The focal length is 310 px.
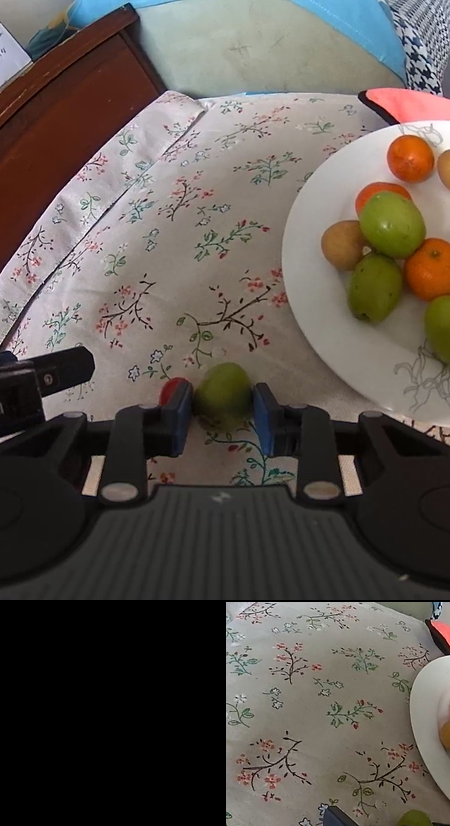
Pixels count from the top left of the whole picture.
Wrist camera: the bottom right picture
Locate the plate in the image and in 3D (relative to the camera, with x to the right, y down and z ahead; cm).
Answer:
(428, 702), at (8.6, -1.2, 28.4)

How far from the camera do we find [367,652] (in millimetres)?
340

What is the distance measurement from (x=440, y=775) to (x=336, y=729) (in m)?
0.094

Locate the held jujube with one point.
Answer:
(415, 820)

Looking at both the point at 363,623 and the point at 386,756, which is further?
the point at 363,623

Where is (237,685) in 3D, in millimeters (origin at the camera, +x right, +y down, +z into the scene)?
(-89, -26, 264)

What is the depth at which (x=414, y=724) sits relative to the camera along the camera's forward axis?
26.1 centimetres

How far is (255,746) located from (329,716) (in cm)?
6.9

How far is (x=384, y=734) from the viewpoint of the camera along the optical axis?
264mm

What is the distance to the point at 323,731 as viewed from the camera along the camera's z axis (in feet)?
0.823

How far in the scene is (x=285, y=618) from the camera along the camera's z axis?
0.353m

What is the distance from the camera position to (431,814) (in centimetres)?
22.3

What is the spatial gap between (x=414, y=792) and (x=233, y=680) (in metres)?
0.185

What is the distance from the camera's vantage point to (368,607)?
40.4 centimetres

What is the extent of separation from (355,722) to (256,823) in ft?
0.397

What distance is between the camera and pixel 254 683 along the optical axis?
268mm

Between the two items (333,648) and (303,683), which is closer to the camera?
(303,683)

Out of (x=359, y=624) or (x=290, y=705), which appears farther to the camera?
(x=359, y=624)

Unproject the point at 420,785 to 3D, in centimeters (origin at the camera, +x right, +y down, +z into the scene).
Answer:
(6.8, 5.5, 23.6)
